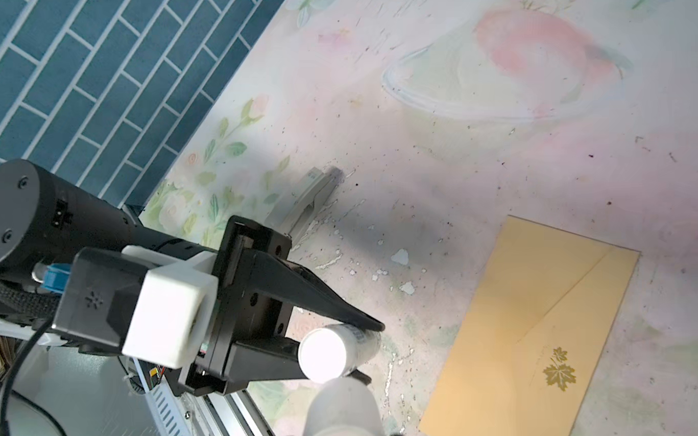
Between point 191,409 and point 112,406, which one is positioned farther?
point 112,406

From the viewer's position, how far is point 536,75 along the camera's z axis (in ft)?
1.339

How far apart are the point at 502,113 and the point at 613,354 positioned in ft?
0.830

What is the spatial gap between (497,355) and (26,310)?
36.9cm

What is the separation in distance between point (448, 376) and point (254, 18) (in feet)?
2.308

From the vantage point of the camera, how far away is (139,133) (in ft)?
2.170

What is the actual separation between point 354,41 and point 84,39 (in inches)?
16.42

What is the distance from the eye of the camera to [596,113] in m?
0.366

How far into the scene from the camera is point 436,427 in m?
0.318

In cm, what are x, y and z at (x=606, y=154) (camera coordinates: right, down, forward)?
(24.7, -5.5, 34.7)

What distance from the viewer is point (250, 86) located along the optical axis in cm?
64.2

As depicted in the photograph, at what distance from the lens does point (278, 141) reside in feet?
1.837

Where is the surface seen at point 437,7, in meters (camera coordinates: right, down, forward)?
(0.120, -0.266, 0.509)

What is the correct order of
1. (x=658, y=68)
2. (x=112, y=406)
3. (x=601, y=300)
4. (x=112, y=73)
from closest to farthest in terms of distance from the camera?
(x=601, y=300)
(x=658, y=68)
(x=112, y=406)
(x=112, y=73)

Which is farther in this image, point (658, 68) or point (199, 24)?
point (199, 24)

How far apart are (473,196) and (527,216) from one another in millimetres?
58

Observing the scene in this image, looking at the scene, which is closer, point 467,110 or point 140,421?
point 467,110

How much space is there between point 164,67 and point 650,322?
76.1 cm

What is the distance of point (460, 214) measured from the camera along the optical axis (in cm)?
38.7

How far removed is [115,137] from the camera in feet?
2.093

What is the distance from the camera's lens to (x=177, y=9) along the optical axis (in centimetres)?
62.4

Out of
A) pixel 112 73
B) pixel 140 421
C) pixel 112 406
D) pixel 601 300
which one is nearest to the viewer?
pixel 601 300

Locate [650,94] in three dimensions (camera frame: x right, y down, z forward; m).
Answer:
(0.286, -0.108, 0.351)
